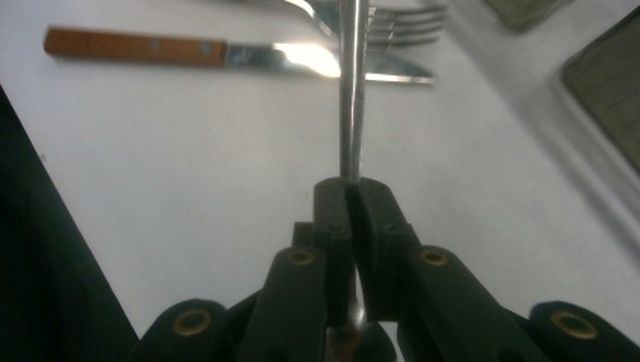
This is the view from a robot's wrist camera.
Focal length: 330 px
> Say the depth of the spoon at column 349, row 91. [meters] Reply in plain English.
Maybe 0.085m.
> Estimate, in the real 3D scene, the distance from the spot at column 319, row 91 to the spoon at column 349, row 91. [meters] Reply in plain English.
About 0.089m, straight-line.
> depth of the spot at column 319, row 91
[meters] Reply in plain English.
About 0.170m from the camera.
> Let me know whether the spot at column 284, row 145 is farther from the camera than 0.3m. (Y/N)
N
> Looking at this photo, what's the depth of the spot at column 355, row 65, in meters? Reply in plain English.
The depth is 0.083m.
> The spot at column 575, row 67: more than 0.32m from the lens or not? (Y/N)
N
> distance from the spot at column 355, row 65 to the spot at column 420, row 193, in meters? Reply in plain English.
The distance is about 0.093m.
